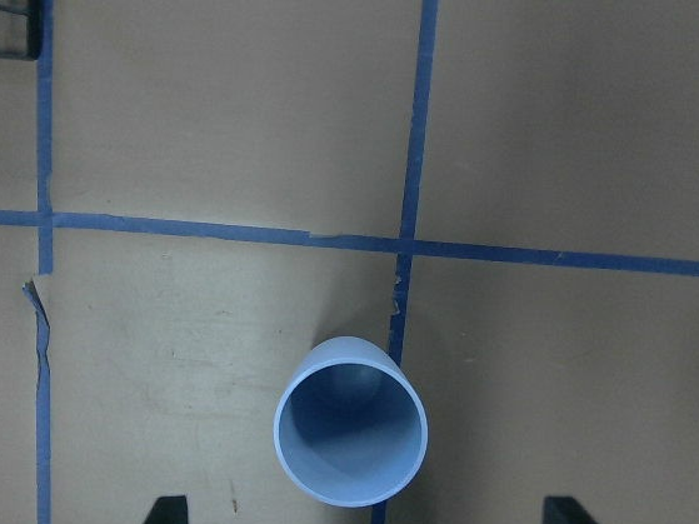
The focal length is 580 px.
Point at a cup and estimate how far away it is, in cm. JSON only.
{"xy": [350, 419], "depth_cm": 39.1}
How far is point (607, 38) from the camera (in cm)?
35.9
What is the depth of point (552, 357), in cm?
39.3
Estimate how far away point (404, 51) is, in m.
0.363
